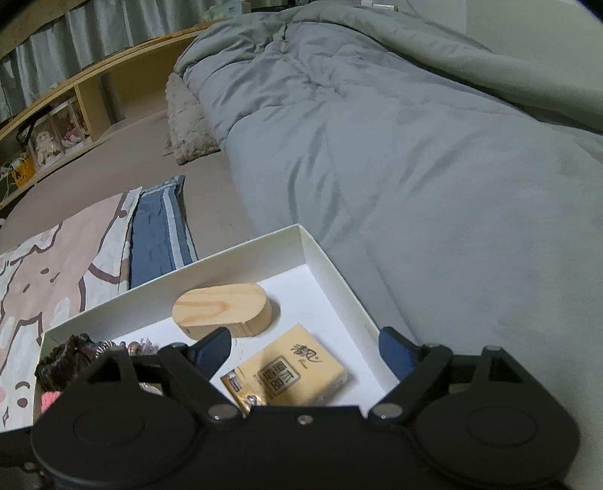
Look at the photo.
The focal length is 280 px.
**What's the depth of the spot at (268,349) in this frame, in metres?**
0.195 metres

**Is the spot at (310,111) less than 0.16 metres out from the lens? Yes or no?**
no

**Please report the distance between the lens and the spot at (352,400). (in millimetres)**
187 millimetres

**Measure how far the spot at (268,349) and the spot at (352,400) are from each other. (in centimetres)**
7.3 centimetres

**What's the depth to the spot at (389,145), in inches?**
8.1 inches

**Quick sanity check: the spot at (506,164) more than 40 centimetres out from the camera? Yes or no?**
no

